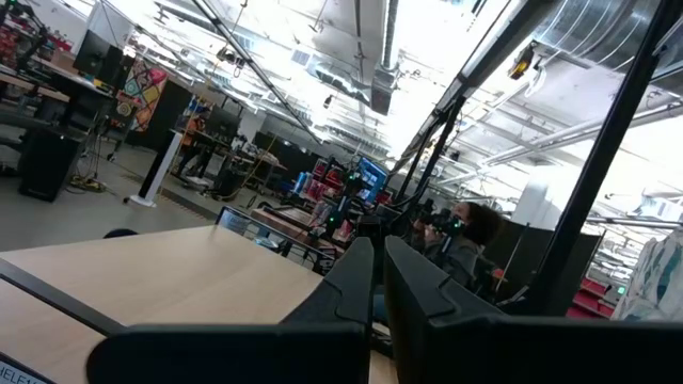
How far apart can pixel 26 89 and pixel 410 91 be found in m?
4.291

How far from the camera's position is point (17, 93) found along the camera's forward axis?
119.64 inches

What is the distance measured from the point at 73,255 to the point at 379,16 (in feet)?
14.215

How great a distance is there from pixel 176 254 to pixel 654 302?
2.980 meters

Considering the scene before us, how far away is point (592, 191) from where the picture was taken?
0.725 m

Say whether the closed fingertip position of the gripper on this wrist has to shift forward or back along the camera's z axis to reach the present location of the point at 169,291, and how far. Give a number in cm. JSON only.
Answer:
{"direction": "forward", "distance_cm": 17.9}

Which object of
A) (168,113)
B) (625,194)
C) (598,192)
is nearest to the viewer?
(598,192)

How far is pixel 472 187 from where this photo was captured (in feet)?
18.278

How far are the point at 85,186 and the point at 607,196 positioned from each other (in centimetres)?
661.5

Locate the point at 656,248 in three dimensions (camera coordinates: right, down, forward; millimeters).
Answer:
(2337, 395, 2555)

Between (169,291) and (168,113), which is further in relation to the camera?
(168,113)

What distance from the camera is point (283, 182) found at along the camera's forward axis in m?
5.752

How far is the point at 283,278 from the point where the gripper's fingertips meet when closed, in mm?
368

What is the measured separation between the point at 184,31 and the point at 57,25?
1.726 metres

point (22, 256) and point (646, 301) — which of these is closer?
point (22, 256)

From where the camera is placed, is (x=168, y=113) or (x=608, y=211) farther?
(x=168, y=113)

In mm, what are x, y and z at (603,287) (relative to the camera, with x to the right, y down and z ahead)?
(3711, 1320, 4889)

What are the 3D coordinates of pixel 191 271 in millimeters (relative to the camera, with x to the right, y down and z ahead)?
(-155, 78, 351)

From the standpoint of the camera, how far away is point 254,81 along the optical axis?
5546mm

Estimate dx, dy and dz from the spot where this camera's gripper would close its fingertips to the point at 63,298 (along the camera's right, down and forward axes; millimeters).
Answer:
(-190, 47, 110)

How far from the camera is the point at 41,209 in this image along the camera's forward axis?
272.3 centimetres

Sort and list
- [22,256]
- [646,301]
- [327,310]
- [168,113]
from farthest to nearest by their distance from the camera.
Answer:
[168,113] → [646,301] → [22,256] → [327,310]

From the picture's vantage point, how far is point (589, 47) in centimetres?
246.3

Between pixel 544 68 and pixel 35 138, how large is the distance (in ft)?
15.672

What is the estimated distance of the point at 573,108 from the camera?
4.002 m

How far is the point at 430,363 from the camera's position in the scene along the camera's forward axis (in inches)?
2.37

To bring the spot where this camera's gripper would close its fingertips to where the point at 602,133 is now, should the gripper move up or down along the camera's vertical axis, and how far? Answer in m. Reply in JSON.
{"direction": "up", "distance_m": 0.151}
